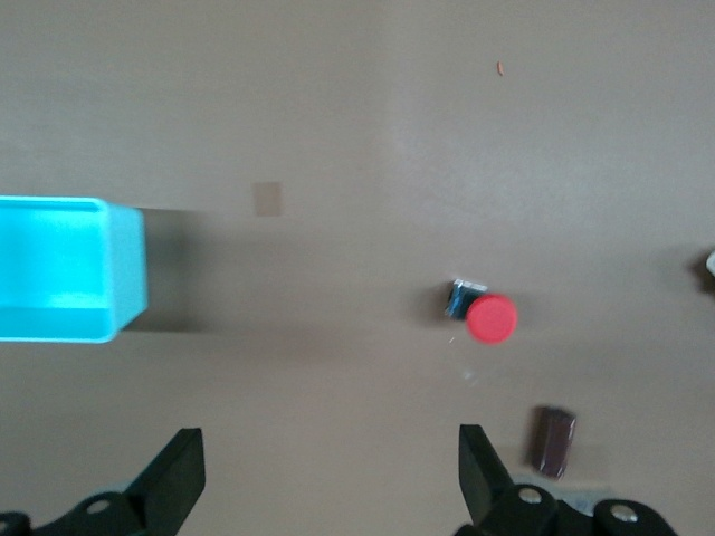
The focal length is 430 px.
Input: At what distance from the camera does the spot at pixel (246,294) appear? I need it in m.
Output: 0.400 meters.
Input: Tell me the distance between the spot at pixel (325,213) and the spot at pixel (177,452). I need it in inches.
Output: Best guess: 11.1 inches.
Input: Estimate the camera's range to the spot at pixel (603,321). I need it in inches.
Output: Approximately 16.3 inches.
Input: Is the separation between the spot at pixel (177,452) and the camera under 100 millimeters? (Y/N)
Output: N
